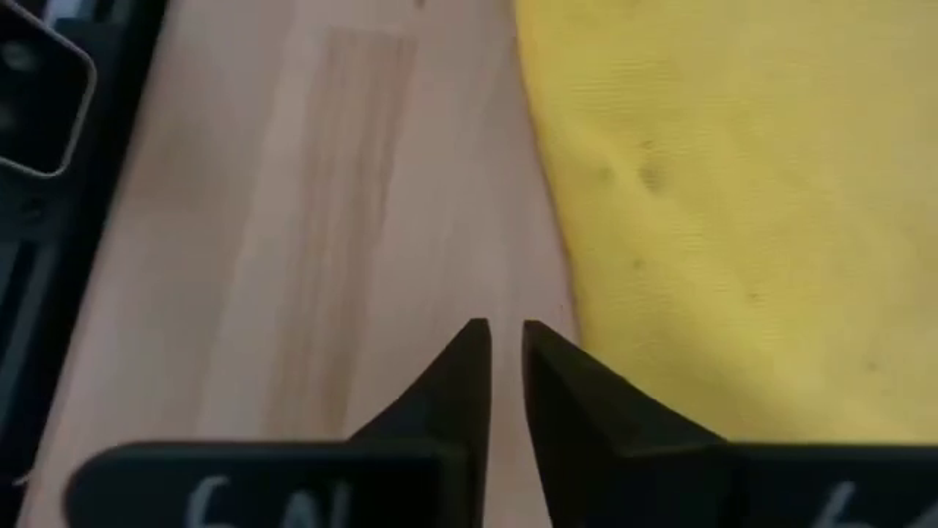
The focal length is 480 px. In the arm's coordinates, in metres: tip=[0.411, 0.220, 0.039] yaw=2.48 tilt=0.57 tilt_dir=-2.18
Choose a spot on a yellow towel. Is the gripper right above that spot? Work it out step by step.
Yellow towel: pixel (737, 112)
Spot straight below the gripper: (508, 351)
Error right in the picture ≈ 0.083 m
Error up in the picture ≈ 0.084 m
Picture right, in the arm's axes = (cos(yaw), sin(yaw)) = (cos(2.48), sin(2.48)) = (-0.789, 0.614)
Picture up, in the arm's axes = (-sin(yaw), cos(yaw)) = (-0.614, -0.789)
Move = error right * picture right + error up * picture up = 0.083 * (-0.789, 0.614) + 0.084 * (-0.614, -0.789) = (-0.117, -0.015) m
Goal = tip + move = (0.411, 0.220) + (-0.117, -0.015) = (0.294, 0.205) m
Length of the move = sqrt((-0.117)^2 + (-0.015)^2) = 0.118 m
Lined up (within 0.02 m)? 0.118 >= 0.02, so no
